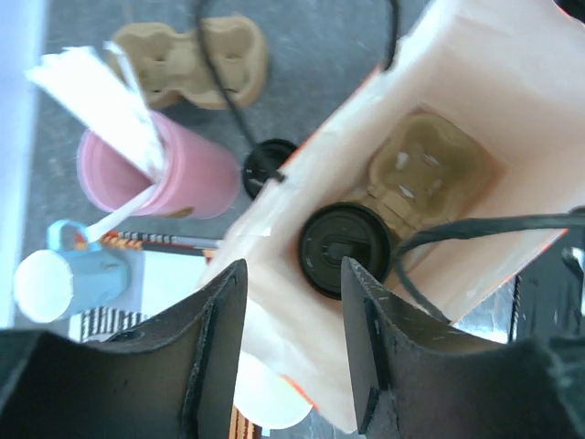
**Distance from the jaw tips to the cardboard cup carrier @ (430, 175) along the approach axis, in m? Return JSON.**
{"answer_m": 0.212}

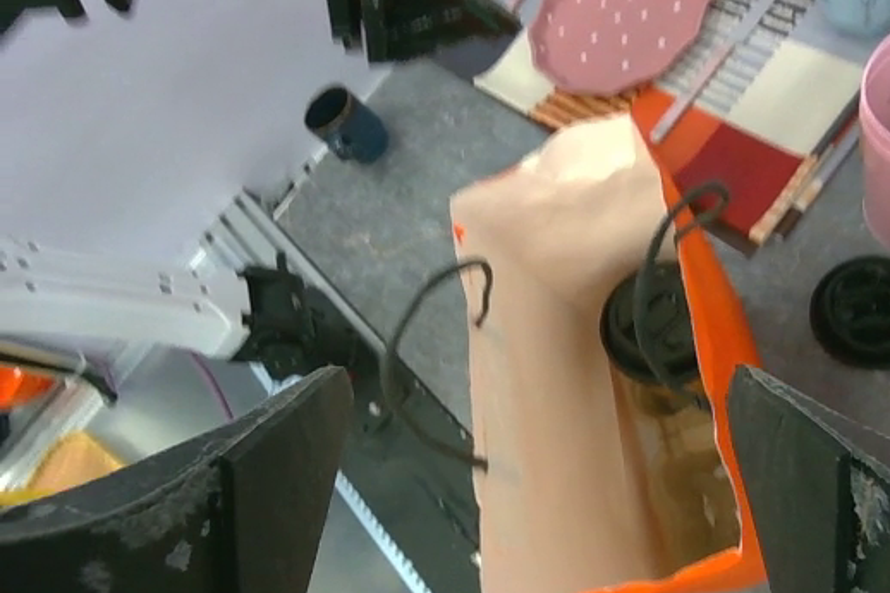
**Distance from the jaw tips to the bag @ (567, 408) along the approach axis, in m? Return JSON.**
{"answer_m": 0.136}

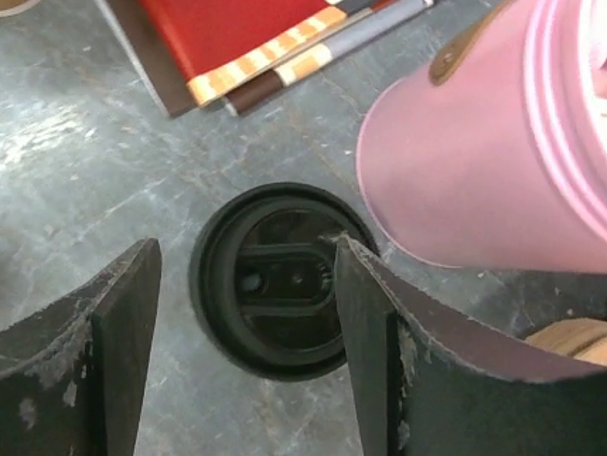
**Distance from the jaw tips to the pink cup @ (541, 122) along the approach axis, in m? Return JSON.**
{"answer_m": 0.026}

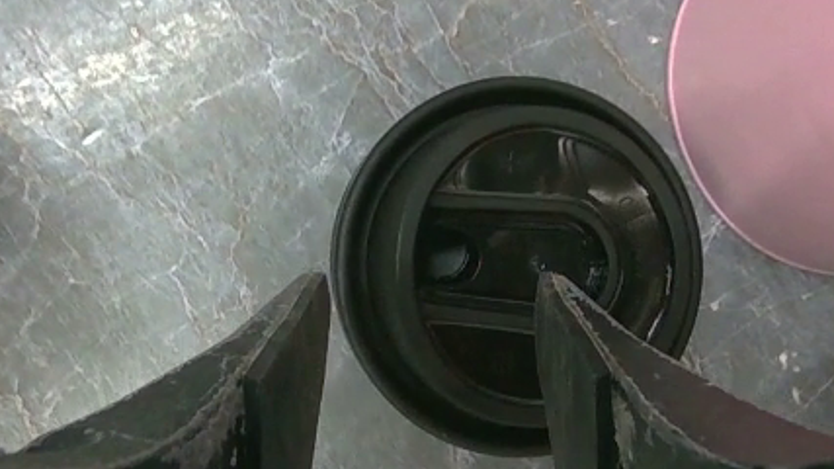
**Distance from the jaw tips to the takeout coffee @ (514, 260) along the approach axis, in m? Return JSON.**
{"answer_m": 0.017}

